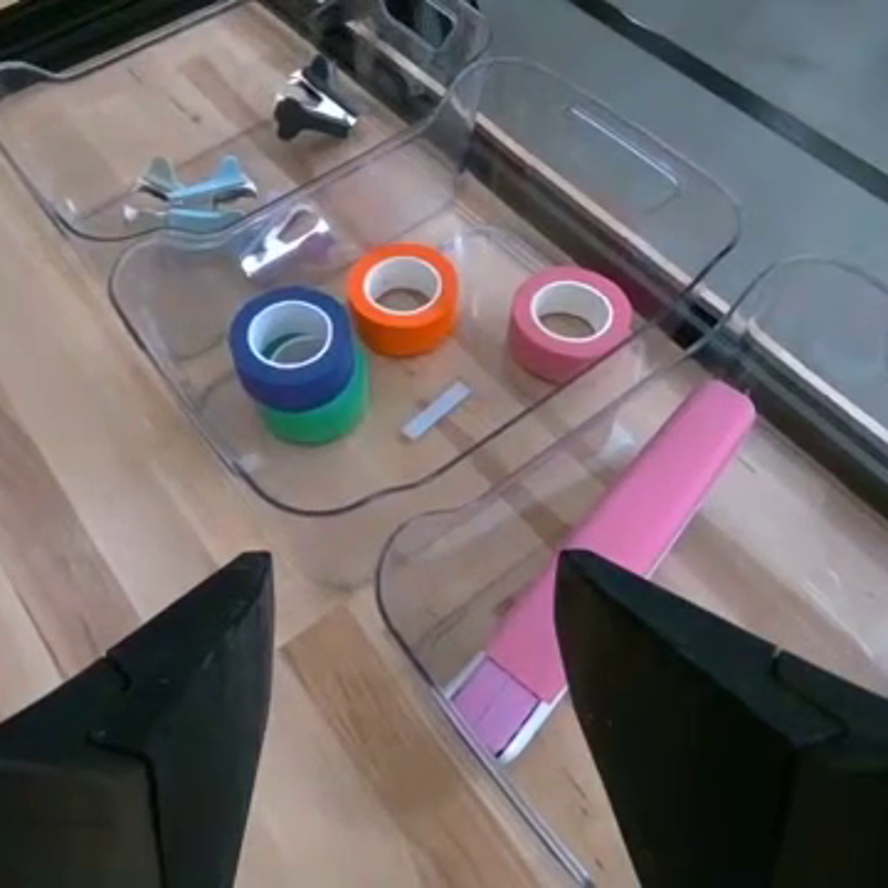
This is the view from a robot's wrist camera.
### In top-left-origin pixel coordinates, is the y of the blue roll at (294, 341) minus the y of the pink stapler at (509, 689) positive or negative?
Negative.

### Which way, right or left, would I slide the gripper in a photo edit to move it away from the pink stapler?
Left.

### Which edge of the image, right or left, should be trimmed inward to remove the blue roll at (294, 341) while keeping the pink stapler?
Left.

